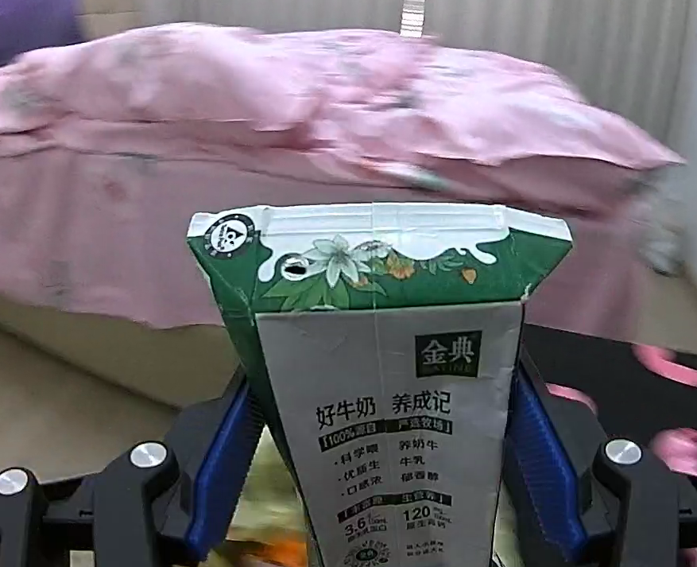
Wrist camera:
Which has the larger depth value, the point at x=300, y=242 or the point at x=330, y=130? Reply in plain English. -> When the point at x=300, y=242 and the point at x=330, y=130 are compared by camera distance, the farther is the point at x=330, y=130.
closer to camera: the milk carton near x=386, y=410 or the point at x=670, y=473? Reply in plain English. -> Looking at the milk carton near x=386, y=410 and the point at x=670, y=473, what sits nearer the lens is the point at x=670, y=473.
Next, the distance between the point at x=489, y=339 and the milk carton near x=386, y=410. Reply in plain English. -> The direct distance between the point at x=489, y=339 and the milk carton near x=386, y=410 works out to 2.6 cm.
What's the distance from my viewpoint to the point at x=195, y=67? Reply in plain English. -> The camera's distance to the point at x=195, y=67 comes out to 58.0 cm.
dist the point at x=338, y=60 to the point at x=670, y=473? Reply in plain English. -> The straight-line distance between the point at x=338, y=60 and the point at x=670, y=473 is 88.0 cm.
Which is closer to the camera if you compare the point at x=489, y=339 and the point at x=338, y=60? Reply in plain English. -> Looking at the point at x=489, y=339 and the point at x=338, y=60, what sits nearer the lens is the point at x=489, y=339.
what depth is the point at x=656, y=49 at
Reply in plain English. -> From the viewpoint of this photo, the point at x=656, y=49 is 177.1 cm away.
